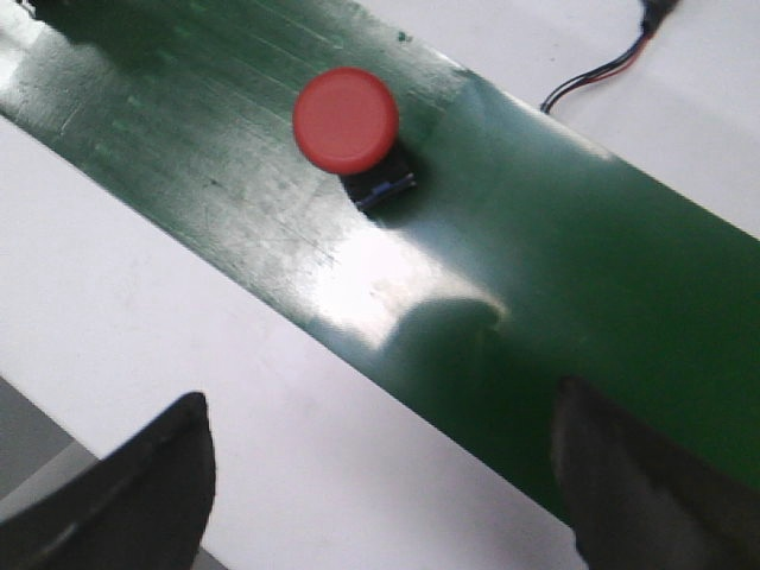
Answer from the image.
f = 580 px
**Hey, how wide's the red button @ [347, 112]?**
About 3.5 centimeters across.

**Say the depth of the red button @ [347, 112].**
19.0 centimeters from the camera.

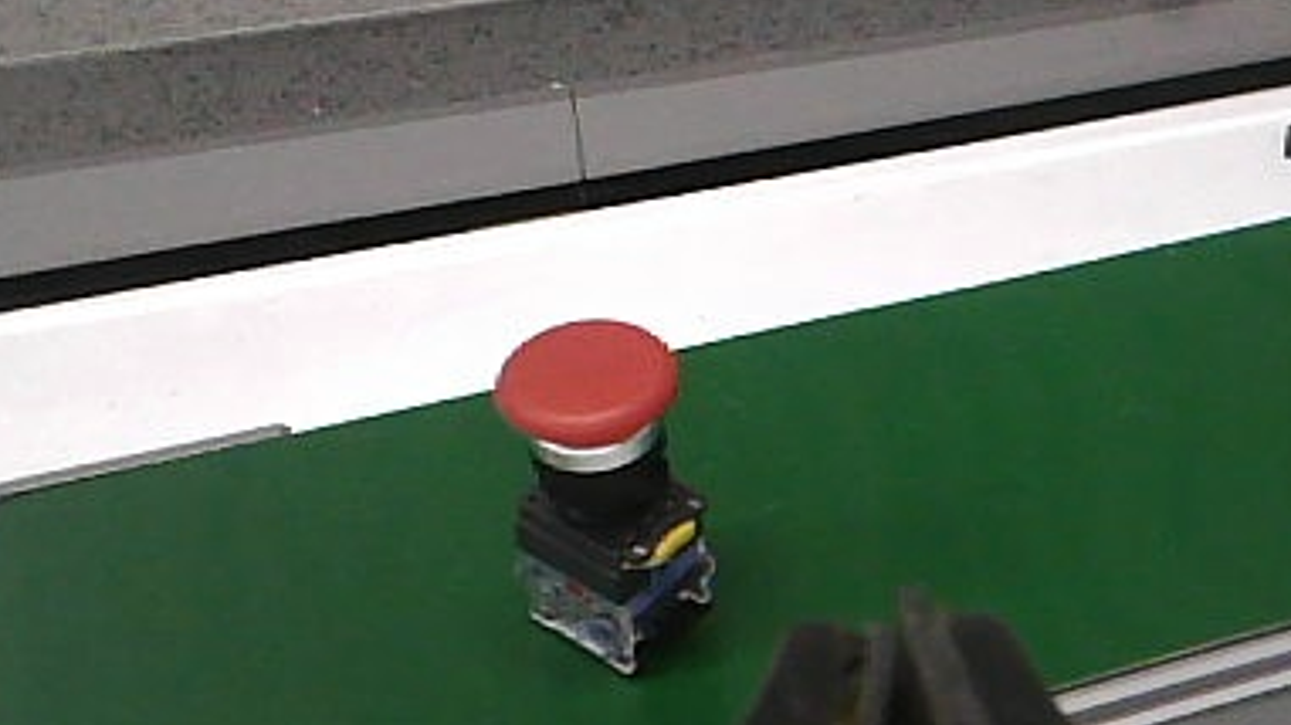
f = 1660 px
**Say the depth of the red button @ [584, 387].**
34.7 centimeters from the camera.

